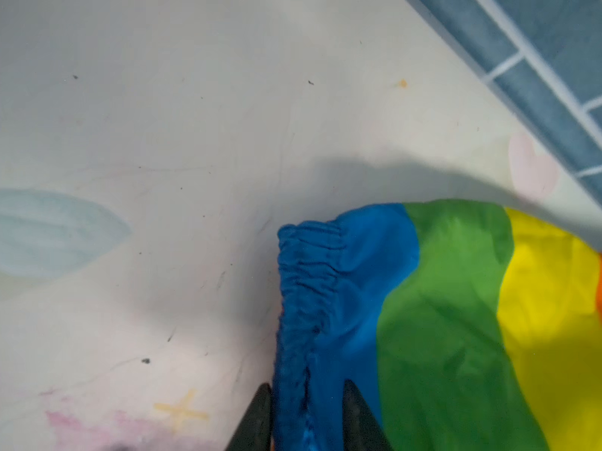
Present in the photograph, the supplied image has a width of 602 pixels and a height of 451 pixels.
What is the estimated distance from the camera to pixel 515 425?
0.437ft

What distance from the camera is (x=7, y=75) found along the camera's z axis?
0.106m

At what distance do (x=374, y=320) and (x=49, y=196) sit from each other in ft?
0.492

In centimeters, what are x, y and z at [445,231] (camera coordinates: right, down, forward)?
(7.8, 0.4, 13.3)

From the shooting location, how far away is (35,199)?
0.342ft

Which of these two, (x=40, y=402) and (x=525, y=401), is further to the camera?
(x=525, y=401)

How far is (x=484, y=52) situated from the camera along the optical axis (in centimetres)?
17.4

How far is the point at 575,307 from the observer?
0.161 meters

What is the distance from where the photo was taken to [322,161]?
141 mm

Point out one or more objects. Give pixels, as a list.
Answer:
- blue waistband (306, 292)

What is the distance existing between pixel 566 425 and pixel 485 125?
0.599ft

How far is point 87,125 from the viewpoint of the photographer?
0.366 ft

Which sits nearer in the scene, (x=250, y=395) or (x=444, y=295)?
(x=250, y=395)

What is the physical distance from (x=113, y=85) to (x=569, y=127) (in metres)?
0.287

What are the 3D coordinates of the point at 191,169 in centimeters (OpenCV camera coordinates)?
(-5.1, -2.4, 12.1)

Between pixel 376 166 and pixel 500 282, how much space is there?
101 millimetres

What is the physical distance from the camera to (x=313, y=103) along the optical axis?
0.142 meters

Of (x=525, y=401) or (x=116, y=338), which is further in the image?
(x=525, y=401)
